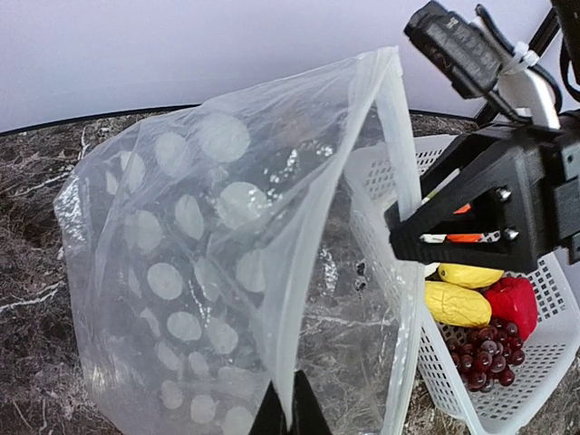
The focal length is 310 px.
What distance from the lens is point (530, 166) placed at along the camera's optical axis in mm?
107

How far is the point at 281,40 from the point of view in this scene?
43.3 cm

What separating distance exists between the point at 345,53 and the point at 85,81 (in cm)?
43.6

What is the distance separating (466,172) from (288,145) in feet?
0.283

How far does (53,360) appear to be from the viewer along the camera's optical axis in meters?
0.250

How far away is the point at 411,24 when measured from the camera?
0.125 m

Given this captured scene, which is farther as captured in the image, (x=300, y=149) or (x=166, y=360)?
(x=166, y=360)

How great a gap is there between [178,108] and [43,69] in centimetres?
24.6

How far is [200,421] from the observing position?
0.150m

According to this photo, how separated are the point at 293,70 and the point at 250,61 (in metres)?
0.076

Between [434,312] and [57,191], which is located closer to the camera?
[434,312]

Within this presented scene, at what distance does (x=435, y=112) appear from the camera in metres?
0.631

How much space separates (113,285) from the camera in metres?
0.184

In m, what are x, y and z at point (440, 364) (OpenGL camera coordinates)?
(0.138, -0.127, -0.226)

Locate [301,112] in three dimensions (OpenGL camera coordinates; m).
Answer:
(0.009, 0.051, -0.143)

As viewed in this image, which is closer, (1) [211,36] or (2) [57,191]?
(2) [57,191]

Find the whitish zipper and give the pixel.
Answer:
[403, 164]

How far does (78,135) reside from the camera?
15.99 inches
